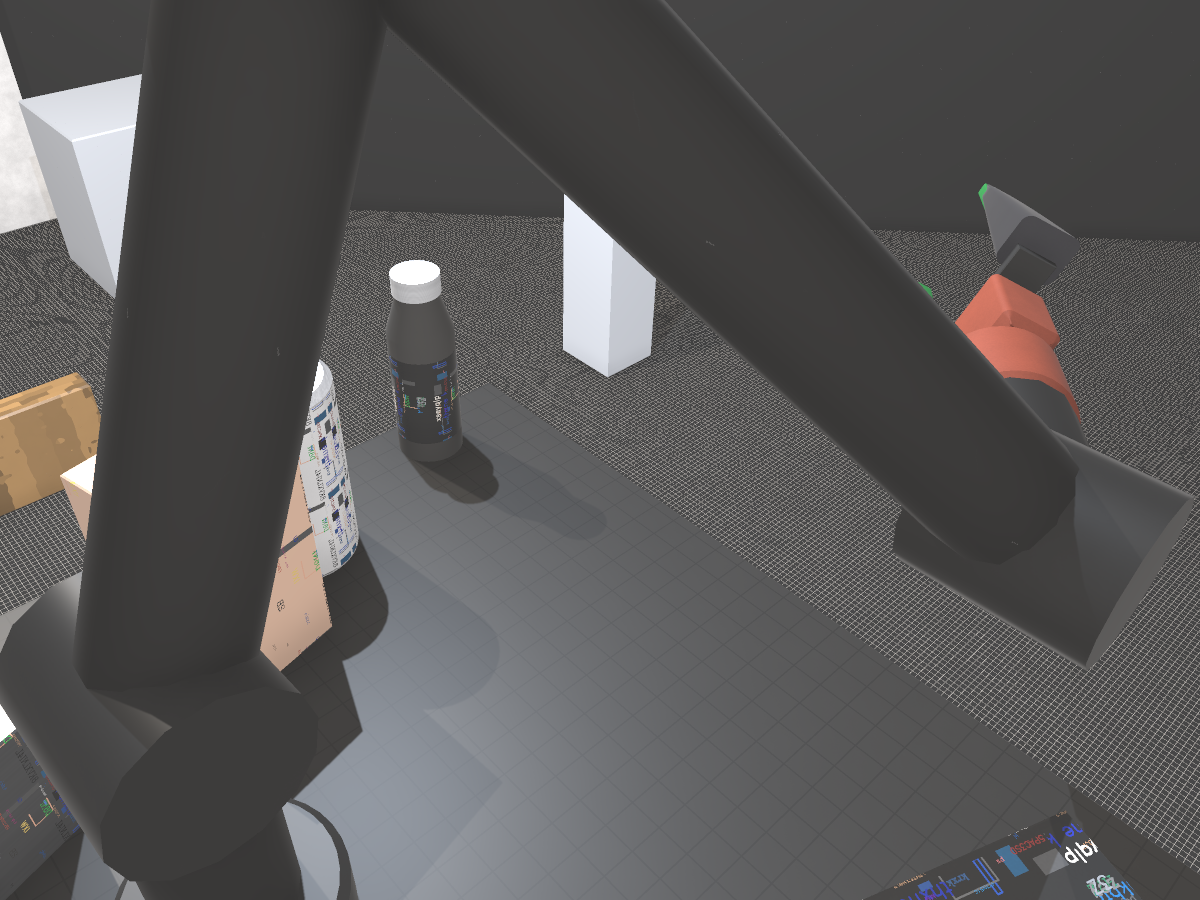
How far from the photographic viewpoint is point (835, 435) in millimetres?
322

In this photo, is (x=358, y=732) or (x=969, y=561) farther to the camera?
(x=358, y=732)

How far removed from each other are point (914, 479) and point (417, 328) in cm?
36.1

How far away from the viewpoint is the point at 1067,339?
2.55m

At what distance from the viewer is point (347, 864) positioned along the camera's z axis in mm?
412

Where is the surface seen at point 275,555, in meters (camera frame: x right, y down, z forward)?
(-0.098, 0.032, 0.304)

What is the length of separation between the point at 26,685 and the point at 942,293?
2697 millimetres

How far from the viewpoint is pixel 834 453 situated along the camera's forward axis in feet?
7.10

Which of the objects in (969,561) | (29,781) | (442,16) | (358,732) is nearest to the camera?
(442,16)

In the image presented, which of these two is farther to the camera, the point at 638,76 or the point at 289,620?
the point at 289,620

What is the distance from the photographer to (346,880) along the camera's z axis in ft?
1.33

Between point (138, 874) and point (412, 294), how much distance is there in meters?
0.37

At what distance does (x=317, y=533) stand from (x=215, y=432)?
303 millimetres

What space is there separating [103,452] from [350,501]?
30.5cm

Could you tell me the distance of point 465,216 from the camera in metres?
3.00

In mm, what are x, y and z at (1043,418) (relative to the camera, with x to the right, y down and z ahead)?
(171, -12, 389)

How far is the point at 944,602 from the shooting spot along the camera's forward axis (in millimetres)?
1831

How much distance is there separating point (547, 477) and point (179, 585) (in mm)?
387

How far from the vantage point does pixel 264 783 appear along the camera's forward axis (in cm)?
32.1

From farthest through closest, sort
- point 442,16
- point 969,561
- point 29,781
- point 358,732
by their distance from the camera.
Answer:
point 358,732 → point 29,781 → point 969,561 → point 442,16

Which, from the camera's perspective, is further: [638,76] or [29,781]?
[29,781]

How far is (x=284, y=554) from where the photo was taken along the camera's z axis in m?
0.49

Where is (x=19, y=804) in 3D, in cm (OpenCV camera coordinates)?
(-24.1, 14.7, 41.9)
